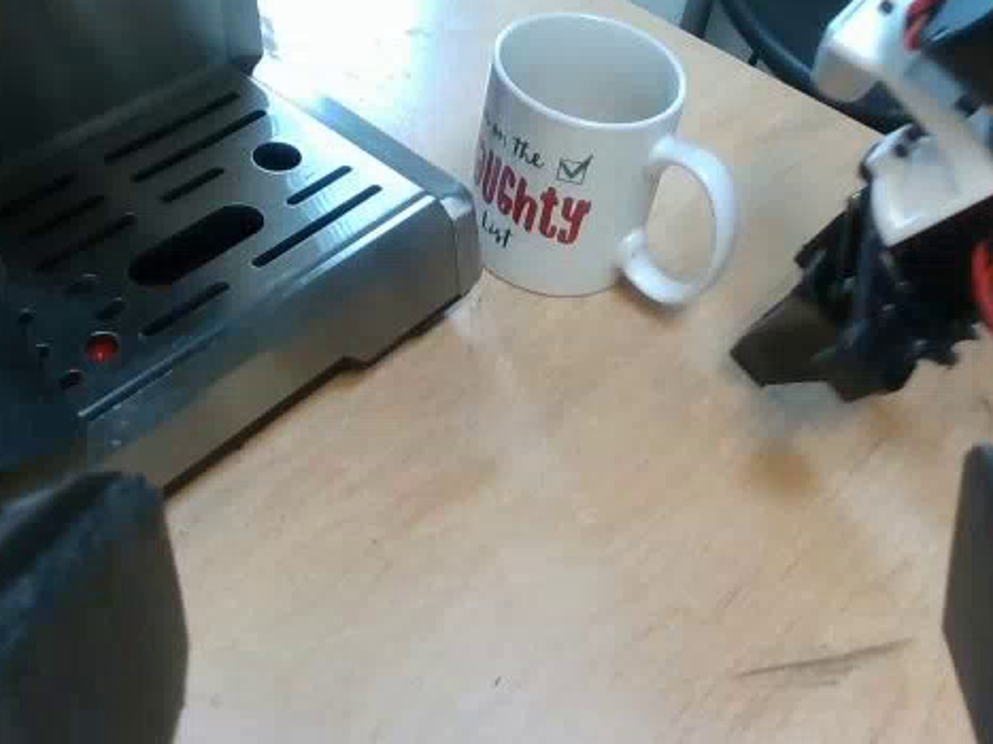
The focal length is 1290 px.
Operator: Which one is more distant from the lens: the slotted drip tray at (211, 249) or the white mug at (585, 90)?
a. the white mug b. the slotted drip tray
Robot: a
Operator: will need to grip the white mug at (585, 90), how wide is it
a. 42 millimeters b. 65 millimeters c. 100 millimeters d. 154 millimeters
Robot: c
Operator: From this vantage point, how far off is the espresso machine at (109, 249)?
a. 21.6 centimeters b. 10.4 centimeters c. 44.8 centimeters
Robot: c
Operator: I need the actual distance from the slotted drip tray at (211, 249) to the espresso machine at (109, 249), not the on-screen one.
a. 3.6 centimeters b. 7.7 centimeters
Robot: a
